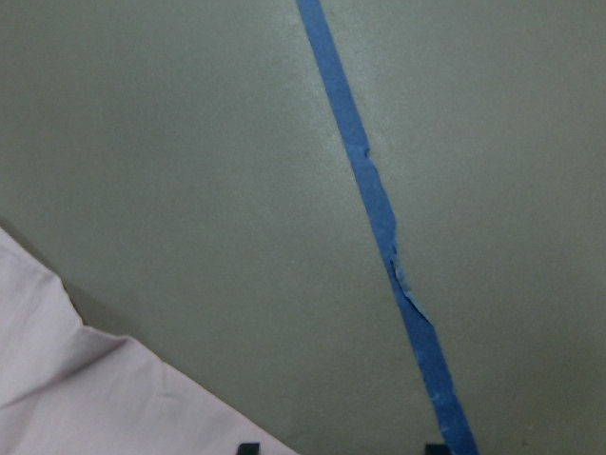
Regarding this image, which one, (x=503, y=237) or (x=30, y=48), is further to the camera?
(x=30, y=48)

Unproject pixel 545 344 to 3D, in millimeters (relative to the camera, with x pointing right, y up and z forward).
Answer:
(88, -42, 159)

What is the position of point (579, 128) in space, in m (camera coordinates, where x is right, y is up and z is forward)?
(0.110, 0.040, 0.175)

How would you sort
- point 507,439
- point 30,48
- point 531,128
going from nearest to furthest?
point 507,439, point 531,128, point 30,48

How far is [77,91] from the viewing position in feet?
0.67

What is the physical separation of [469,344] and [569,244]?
0.05 meters

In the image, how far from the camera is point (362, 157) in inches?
7.17

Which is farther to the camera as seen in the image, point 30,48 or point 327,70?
point 30,48

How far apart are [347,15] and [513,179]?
102 mm

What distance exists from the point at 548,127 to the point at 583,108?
0.054 ft

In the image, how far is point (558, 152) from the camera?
6.83 inches

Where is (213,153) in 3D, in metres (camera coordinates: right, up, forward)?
(-0.039, 0.032, 0.190)

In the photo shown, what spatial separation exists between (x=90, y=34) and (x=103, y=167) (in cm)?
6.9

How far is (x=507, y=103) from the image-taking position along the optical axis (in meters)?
0.18

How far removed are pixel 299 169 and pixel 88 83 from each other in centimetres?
10.9

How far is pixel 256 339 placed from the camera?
17.2cm

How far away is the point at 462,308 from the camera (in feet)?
0.54

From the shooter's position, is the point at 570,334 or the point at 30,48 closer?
the point at 570,334

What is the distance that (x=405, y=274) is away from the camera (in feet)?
0.56

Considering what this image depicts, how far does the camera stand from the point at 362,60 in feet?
0.63

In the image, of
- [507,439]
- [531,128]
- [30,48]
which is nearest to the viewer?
[507,439]

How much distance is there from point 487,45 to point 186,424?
19.6 centimetres

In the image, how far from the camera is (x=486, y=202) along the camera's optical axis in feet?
0.57
